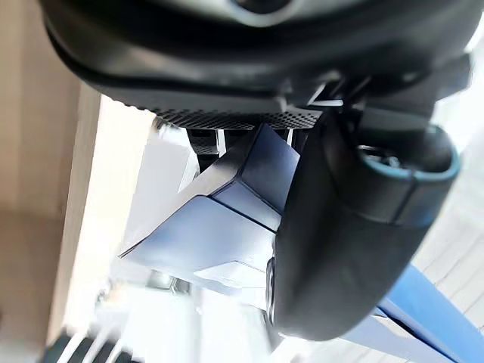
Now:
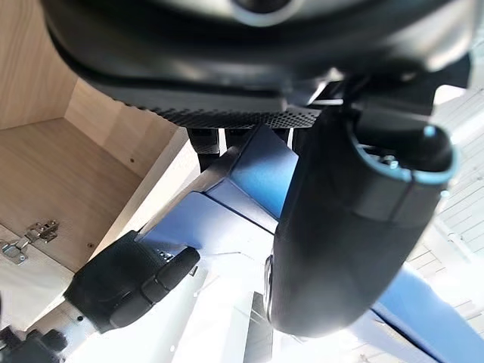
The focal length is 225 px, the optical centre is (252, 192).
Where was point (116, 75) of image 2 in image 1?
on the gripper
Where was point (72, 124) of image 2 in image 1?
out of view
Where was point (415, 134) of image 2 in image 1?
on the gripper
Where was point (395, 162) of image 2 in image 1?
on the gripper
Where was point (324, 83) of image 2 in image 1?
on the gripper
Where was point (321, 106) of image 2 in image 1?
on the gripper
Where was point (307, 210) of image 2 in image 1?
on the gripper
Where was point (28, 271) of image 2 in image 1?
out of view
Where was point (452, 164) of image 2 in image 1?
on the gripper
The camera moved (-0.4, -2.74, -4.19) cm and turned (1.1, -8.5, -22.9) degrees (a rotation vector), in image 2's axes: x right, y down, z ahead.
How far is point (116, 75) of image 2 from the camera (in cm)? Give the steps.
Same point in image 1: it moves with the camera, so can't triangulate
Depth by eye ≈ 4.7 cm
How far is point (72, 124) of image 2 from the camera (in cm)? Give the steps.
Same point in image 1: out of view, so can't triangulate
Depth by eye ≈ 58.3 cm
